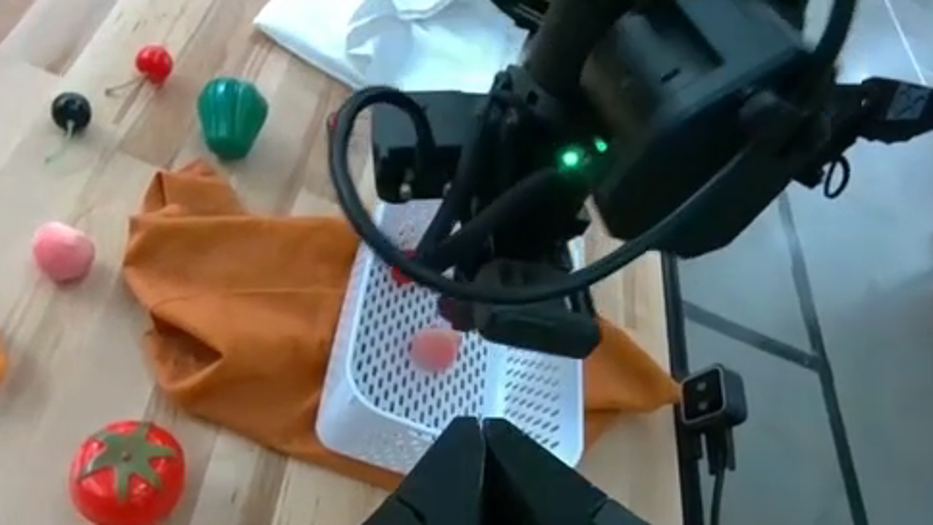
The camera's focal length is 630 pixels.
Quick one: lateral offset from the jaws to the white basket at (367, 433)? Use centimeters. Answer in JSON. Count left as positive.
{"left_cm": 4.7}
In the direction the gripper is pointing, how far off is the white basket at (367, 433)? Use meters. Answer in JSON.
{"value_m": 0.208}
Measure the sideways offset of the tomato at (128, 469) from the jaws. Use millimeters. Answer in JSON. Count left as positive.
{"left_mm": 159}
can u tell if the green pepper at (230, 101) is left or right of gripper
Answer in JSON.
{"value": "left"}
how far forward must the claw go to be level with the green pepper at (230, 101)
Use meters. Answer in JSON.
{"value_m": 0.376}
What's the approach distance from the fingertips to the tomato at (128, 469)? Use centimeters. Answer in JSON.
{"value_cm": 16.5}
